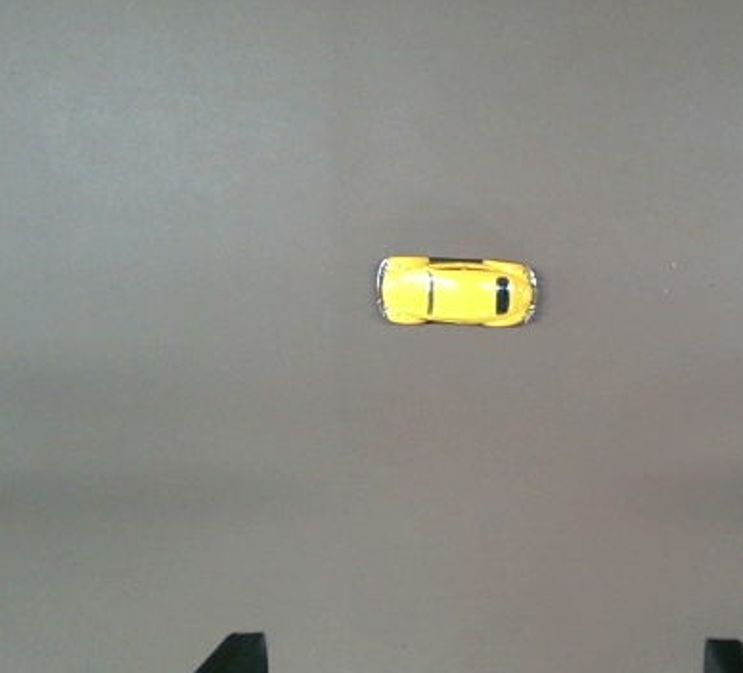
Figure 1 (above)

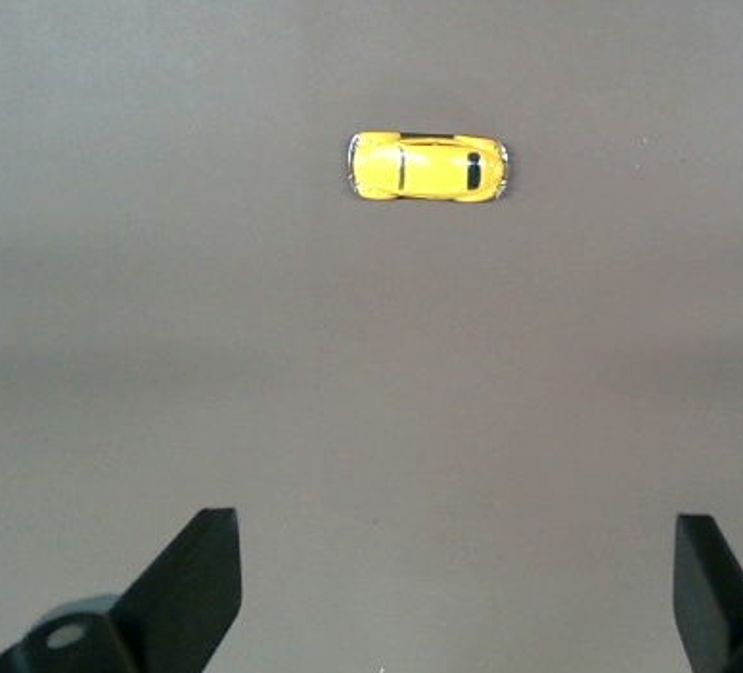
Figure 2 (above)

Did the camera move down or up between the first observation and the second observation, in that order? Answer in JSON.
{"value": "down"}
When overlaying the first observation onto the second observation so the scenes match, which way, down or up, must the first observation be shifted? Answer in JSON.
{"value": "up"}
